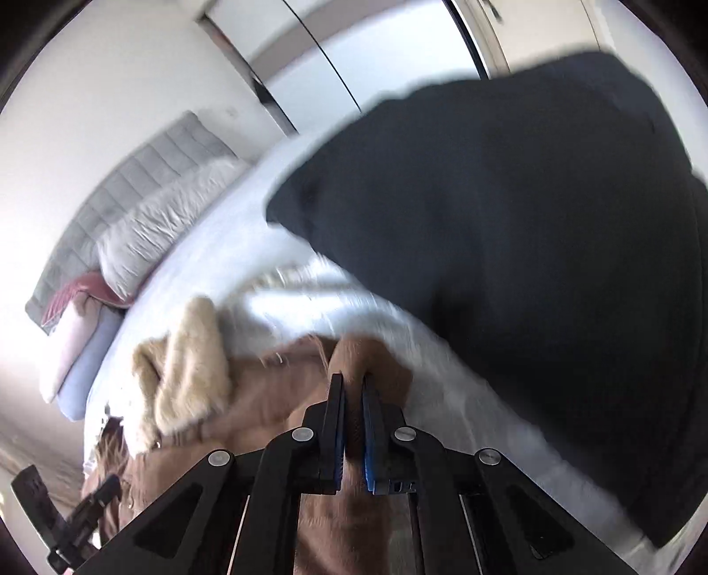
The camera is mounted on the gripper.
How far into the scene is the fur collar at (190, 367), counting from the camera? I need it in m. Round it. 0.24
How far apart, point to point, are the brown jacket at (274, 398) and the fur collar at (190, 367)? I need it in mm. 109
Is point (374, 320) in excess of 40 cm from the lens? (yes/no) no
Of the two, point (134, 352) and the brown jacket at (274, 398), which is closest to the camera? brown jacket at (274, 398)
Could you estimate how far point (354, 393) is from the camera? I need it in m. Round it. 0.11
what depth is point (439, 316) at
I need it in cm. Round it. 16
